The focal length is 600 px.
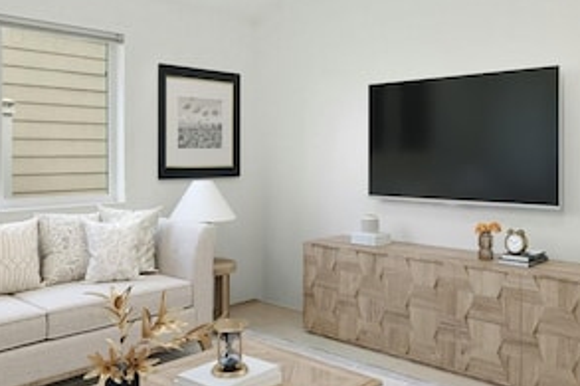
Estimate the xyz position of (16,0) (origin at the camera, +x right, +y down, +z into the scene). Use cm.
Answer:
(-168, -121, 396)

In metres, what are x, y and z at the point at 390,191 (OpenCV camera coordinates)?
(0.73, -0.02, 4.24)

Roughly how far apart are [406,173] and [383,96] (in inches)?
23.1

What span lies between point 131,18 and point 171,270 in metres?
1.85

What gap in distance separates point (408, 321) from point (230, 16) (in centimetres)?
291

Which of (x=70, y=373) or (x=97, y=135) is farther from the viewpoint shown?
(x=97, y=135)

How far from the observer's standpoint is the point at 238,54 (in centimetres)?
516

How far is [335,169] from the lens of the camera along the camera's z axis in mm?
4738

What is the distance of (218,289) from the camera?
15.4ft

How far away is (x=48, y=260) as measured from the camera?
3.80 m

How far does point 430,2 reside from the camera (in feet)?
13.2

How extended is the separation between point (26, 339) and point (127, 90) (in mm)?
1982

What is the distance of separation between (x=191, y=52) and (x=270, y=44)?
71 cm

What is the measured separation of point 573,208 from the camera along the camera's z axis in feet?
11.0

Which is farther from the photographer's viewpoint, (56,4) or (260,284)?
(260,284)

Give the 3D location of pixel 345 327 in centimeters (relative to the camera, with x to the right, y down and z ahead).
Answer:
(39, 91, 410)

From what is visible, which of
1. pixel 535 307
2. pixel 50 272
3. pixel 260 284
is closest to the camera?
pixel 535 307

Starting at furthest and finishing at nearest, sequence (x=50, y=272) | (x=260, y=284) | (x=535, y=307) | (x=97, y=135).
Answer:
1. (x=260, y=284)
2. (x=97, y=135)
3. (x=50, y=272)
4. (x=535, y=307)

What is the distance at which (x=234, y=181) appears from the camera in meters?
5.16

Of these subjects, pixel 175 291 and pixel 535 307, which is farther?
pixel 175 291

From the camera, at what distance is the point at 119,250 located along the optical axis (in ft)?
12.6

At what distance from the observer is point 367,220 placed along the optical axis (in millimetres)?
4141

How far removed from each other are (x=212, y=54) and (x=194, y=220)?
150 centimetres
